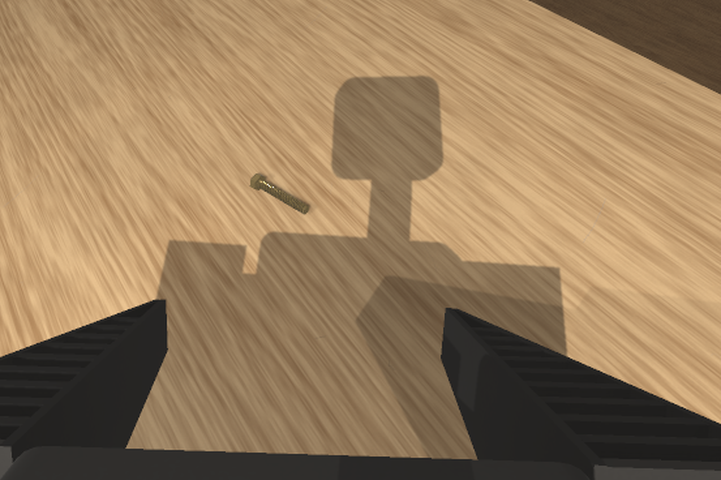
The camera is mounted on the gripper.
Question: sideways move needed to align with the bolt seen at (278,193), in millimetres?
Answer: left by 15

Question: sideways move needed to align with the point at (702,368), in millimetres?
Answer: right by 144

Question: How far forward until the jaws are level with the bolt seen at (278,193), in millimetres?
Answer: 114

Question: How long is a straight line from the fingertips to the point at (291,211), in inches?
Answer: 4.4

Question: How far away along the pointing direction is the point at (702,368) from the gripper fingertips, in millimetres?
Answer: 29

